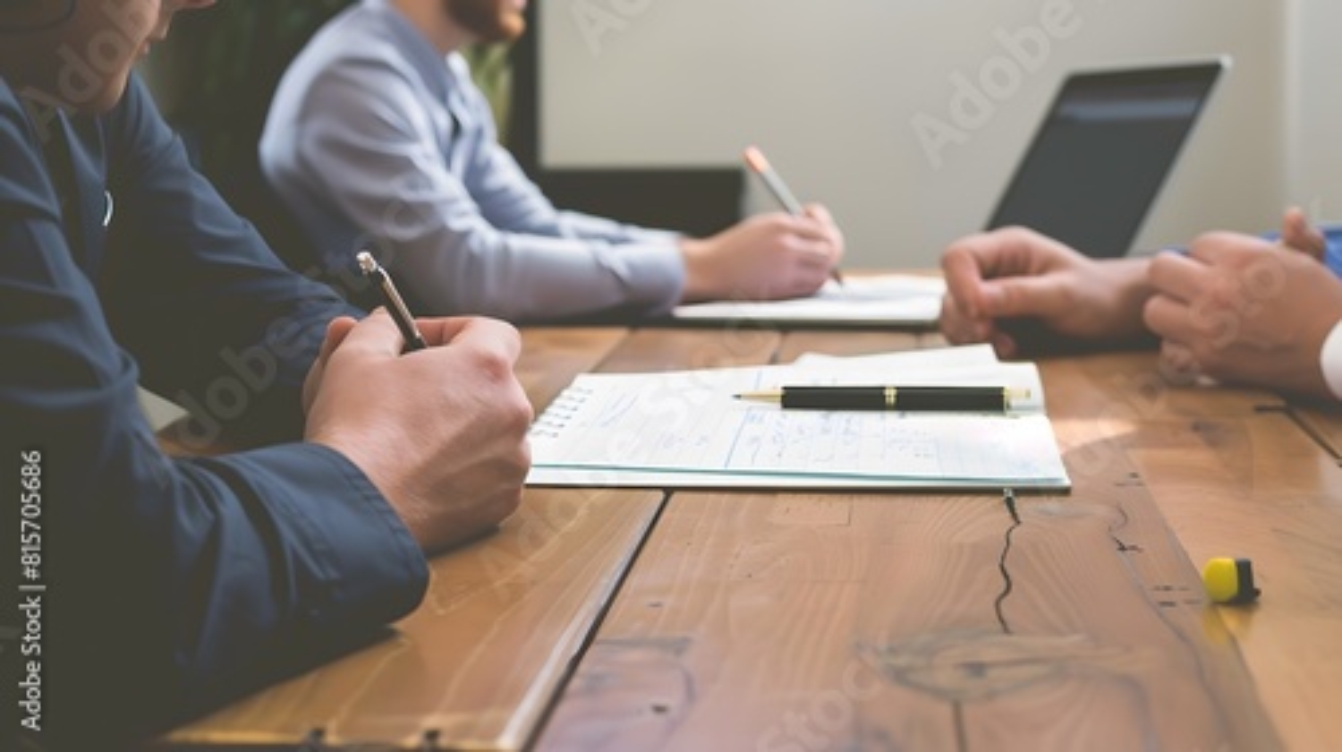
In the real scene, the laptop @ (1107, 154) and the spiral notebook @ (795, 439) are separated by eighty centimetres, point to point.
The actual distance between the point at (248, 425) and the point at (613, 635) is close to forty-two centimetres.
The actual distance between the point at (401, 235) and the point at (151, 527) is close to ninety-six centimetres.
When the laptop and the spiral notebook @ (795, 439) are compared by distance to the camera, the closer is the spiral notebook.
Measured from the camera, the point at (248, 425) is one hundred forty-two centimetres away.
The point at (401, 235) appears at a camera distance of one hundred ninety-six centimetres.
